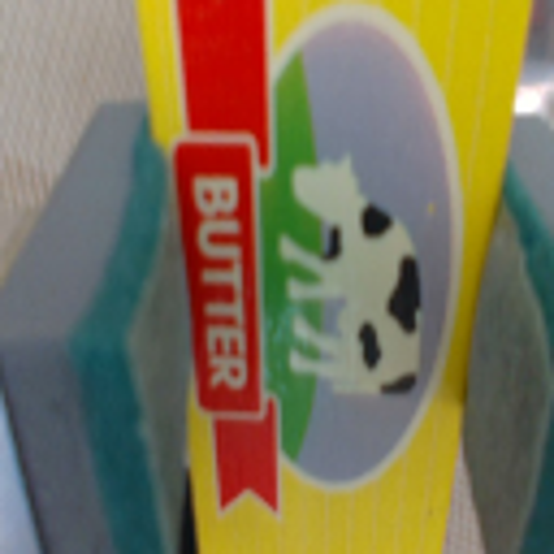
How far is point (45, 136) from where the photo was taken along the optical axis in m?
0.116

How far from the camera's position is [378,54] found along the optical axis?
60mm

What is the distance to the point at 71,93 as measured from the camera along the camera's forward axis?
0.374 feet

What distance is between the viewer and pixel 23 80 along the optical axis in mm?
113

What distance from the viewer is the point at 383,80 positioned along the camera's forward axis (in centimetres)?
6.1

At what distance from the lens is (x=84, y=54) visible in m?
0.112

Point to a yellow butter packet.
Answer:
[326, 240]

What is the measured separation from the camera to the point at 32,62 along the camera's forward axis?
0.112 meters
